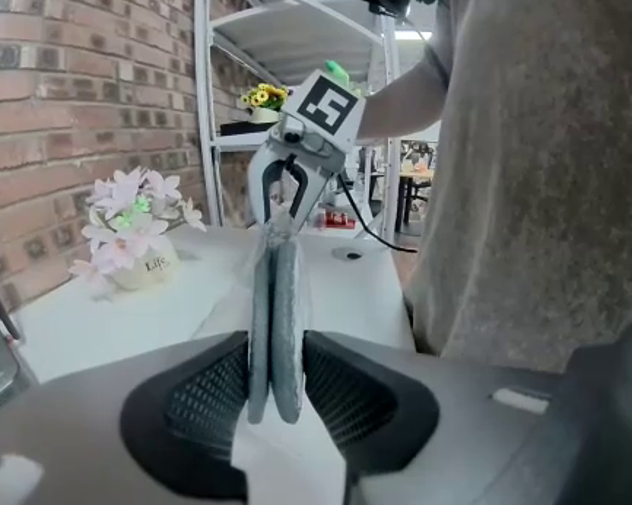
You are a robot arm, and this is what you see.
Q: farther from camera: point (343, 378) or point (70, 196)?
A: point (70, 196)
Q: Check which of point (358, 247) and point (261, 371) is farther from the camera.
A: point (358, 247)
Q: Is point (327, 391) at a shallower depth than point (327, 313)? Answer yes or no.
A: yes
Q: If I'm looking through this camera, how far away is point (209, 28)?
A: 44.1 cm
